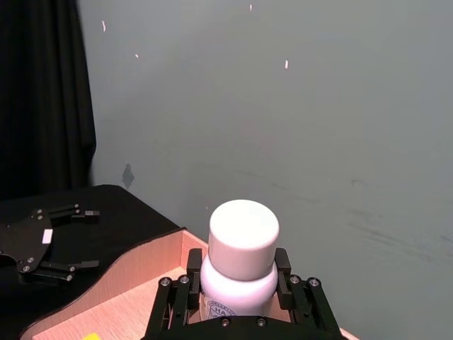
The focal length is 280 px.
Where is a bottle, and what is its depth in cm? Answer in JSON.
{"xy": [238, 274], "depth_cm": 12.9}
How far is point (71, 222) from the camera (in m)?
0.361
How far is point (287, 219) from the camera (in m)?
0.448
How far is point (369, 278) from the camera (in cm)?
36.8
